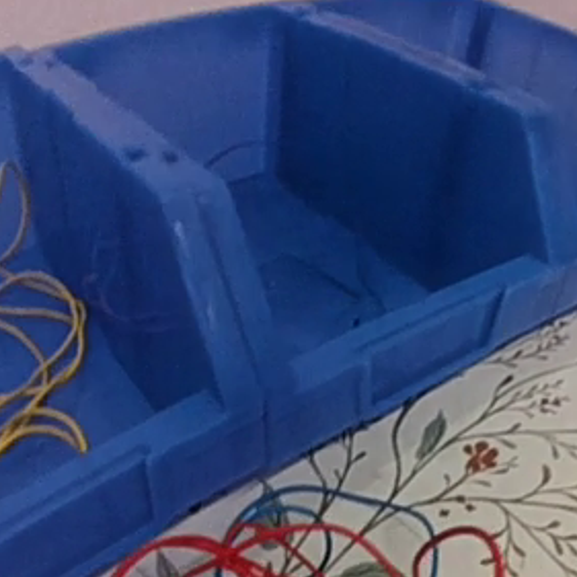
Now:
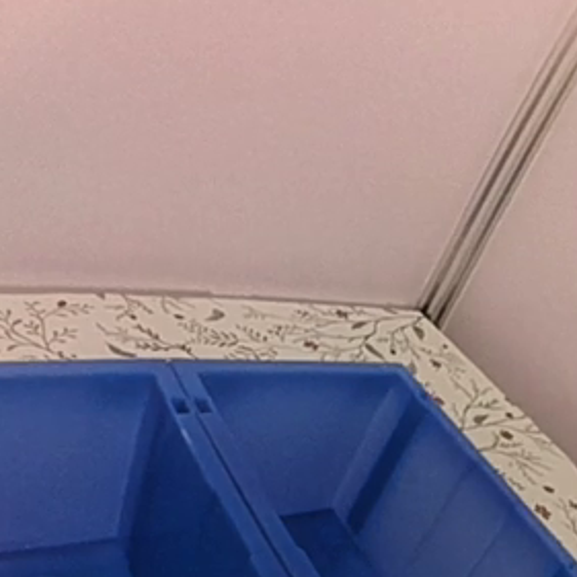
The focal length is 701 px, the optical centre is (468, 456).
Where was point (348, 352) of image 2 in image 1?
hidden
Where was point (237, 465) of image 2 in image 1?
[363, 27]
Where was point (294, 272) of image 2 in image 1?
hidden
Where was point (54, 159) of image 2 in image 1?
out of view
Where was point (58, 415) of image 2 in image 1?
[202, 53]
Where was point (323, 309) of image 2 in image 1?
hidden
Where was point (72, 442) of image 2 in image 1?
[216, 77]
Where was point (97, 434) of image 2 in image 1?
[235, 66]
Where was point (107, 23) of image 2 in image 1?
out of view
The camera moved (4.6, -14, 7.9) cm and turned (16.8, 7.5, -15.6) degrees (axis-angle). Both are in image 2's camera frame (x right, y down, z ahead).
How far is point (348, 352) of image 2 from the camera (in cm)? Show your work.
Match in image 1: hidden, so can't triangulate
Estimated depth ≈ 64.5 cm
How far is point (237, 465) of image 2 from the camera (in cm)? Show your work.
Match in image 1: (363, 27)
Lens distortion: too large to triangulate
Estimated depth ≈ 28.0 cm
